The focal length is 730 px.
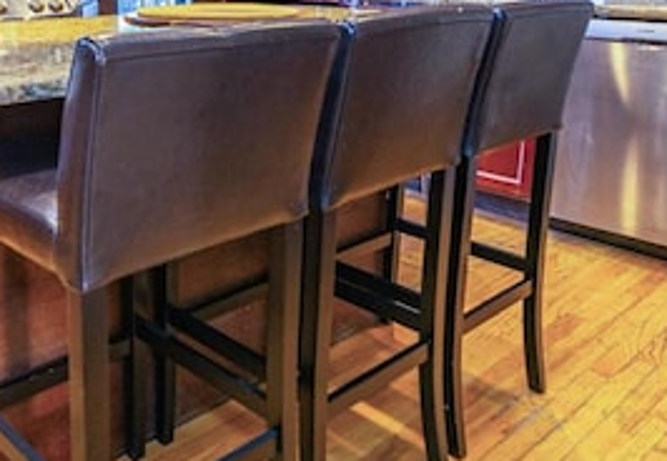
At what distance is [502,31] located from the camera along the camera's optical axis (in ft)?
4.85

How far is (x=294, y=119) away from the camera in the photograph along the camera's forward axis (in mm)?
1038

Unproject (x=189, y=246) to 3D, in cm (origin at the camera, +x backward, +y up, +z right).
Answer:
(-101, -2, -20)

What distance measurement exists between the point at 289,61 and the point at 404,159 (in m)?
0.45

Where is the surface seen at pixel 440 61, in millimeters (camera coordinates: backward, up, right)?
(-1310, 300, 177)

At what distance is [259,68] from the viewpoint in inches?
36.2

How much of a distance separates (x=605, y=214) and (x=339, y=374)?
1.42 metres

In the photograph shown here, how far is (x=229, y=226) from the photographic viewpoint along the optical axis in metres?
1.04

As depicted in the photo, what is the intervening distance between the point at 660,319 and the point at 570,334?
12.7 inches

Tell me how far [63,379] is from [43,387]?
1.9 inches

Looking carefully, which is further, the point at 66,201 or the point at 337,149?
the point at 337,149

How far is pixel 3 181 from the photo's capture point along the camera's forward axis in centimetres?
100

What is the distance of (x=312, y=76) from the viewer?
3.34 ft

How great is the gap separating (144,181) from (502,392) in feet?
4.55

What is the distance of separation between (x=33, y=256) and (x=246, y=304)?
2.47 feet

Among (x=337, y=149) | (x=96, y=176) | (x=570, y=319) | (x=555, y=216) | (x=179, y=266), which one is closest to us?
(x=96, y=176)

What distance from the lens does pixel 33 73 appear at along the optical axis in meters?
0.96

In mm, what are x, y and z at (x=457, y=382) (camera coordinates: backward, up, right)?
(-1725, -311, 243)

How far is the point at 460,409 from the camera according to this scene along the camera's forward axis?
174 centimetres

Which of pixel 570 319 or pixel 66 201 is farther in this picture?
pixel 570 319

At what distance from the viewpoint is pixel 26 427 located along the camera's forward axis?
1.39 m

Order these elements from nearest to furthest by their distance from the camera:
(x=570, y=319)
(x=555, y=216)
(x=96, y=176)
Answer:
(x=96, y=176) → (x=570, y=319) → (x=555, y=216)

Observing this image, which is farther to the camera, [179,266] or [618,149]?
[618,149]
